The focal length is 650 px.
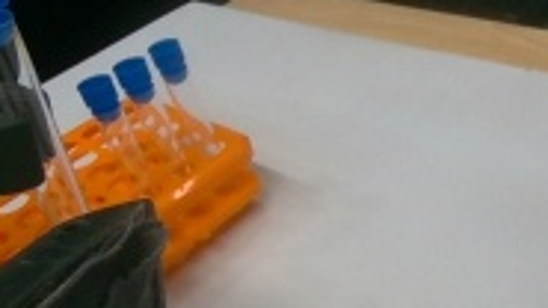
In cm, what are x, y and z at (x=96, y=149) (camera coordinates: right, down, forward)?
(-10.4, -0.2, 42.3)

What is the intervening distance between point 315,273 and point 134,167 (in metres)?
0.11

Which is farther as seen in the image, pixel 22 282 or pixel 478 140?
pixel 478 140

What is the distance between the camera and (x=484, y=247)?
327 millimetres

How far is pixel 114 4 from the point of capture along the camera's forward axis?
56.52 inches

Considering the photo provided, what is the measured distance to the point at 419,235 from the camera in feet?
1.15

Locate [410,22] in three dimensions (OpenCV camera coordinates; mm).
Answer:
(130, -126, 609)

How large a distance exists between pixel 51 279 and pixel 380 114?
1.312ft

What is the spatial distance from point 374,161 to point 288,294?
0.380 ft

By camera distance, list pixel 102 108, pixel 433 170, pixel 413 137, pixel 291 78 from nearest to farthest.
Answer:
pixel 102 108 → pixel 433 170 → pixel 413 137 → pixel 291 78

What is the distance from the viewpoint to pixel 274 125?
483mm

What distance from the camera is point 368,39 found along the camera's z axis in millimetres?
557

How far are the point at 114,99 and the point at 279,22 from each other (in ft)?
1.07

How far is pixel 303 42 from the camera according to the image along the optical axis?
0.58 m

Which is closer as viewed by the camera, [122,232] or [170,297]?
[122,232]

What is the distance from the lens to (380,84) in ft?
1.61

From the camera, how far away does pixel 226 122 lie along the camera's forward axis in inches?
19.81

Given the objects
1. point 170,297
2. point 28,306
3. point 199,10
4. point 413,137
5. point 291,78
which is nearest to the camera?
point 28,306

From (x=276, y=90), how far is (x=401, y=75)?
10.0cm

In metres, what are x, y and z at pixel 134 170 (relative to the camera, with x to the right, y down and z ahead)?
(-0.072, 0.009, 0.367)

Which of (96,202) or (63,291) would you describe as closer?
(63,291)

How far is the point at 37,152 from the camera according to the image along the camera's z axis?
0.21 meters

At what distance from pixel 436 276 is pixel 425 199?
0.204 ft
